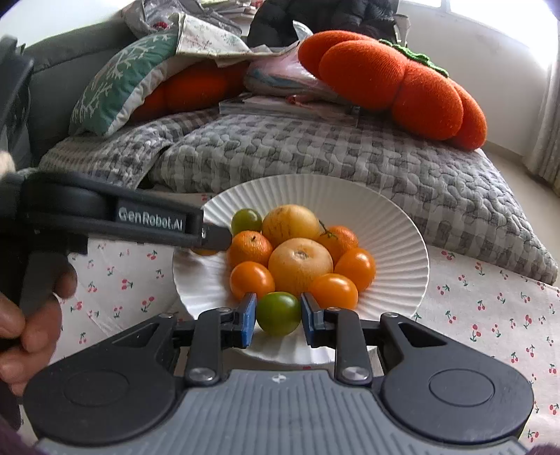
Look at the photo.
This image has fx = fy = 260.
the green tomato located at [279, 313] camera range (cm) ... 13.1
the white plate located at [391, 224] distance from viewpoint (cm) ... 22.8
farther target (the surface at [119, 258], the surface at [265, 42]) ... surface at [265, 42]
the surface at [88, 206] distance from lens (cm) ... 6.9
